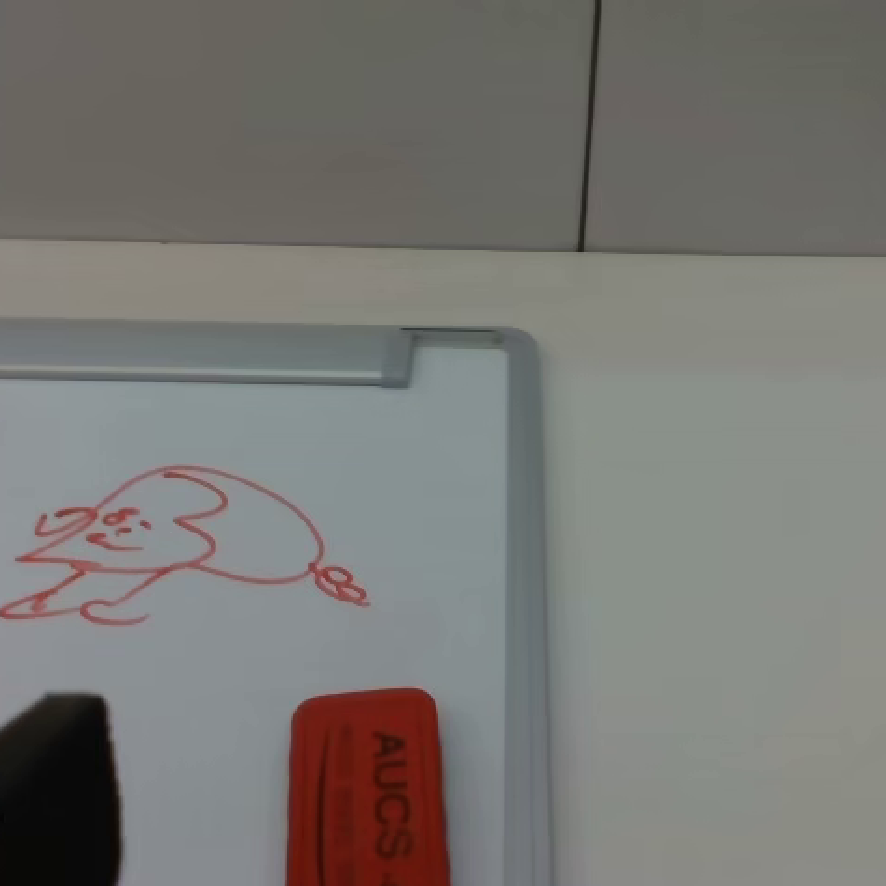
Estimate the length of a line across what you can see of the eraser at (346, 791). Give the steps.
Actual size ≈ 5.4 cm
Endpoints: (290, 791), (441, 791)
Size in pixels = 441 - 290 = 151 px
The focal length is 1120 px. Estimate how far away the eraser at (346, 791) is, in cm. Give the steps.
Distance from the camera = focal length · actual size / size in pixels = 1120 · 5.4 / 151 = 40.1 cm
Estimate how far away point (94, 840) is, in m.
0.114
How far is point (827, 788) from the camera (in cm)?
43.1
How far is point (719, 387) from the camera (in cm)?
59.9
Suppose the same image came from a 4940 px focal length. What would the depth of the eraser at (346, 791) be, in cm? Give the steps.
Distance from the camera = focal length · actual size / size in pixels = 4940 · 5.4 / 151 = 176.7 cm
